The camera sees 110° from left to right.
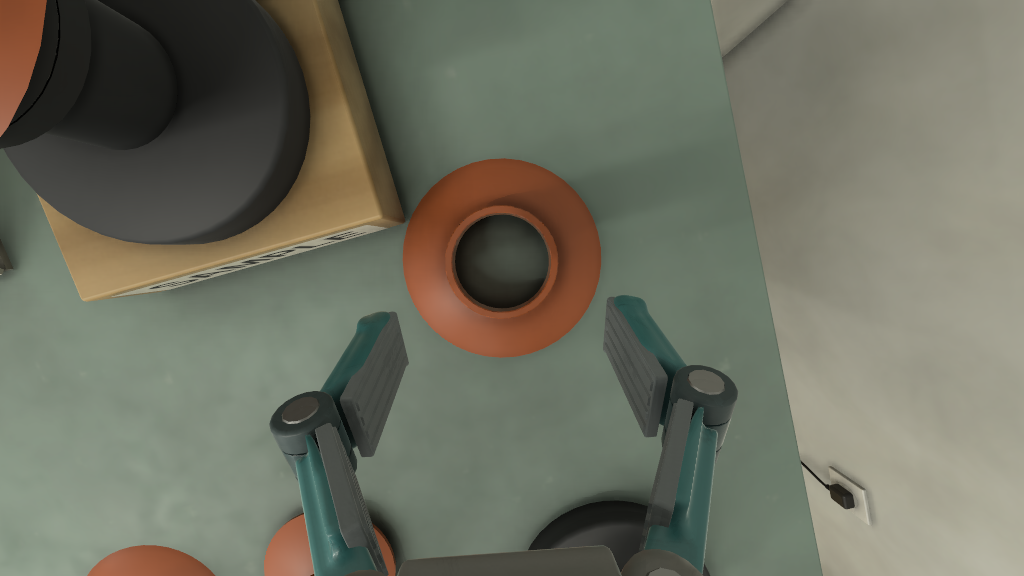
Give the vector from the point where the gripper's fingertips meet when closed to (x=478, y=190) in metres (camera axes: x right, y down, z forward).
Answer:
(-0.015, -0.073, 0.064)

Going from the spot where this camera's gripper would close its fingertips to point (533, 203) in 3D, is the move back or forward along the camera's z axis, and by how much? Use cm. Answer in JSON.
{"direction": "forward", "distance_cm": 6.3}

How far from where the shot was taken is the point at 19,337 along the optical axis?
21.4cm

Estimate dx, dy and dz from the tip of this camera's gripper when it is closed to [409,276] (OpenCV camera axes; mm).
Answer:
(-57, -26, 76)

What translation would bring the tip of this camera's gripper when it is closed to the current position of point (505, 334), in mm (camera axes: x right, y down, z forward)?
(-1, 7, 74)

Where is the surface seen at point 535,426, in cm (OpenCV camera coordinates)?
(1.4, 8.5, 22.5)

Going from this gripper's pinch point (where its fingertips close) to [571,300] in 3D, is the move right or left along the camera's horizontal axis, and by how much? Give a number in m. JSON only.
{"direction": "right", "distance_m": 0.037}

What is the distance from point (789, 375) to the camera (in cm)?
89.5

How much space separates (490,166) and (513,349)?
10.6 cm

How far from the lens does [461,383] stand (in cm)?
22.1

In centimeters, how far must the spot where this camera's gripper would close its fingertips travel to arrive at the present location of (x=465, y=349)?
8.9

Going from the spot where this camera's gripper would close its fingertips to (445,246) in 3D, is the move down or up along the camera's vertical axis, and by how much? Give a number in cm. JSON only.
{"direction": "up", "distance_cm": 4.2}

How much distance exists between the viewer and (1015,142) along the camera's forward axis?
411 millimetres

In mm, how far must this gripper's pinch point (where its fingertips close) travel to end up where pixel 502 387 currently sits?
96

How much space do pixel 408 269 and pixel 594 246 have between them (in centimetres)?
10.8

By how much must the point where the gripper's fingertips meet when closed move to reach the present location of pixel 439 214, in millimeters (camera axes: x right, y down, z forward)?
(-37, -60, 66)

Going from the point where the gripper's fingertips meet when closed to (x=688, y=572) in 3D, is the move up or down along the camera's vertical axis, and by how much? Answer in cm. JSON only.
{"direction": "down", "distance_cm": 2.5}

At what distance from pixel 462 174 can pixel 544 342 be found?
4.24 inches

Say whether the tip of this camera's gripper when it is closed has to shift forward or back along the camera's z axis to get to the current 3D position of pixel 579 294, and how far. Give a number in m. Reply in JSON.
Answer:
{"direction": "forward", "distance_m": 0.076}

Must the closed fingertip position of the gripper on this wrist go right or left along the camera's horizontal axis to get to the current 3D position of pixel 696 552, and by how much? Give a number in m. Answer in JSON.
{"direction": "right", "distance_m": 0.037}
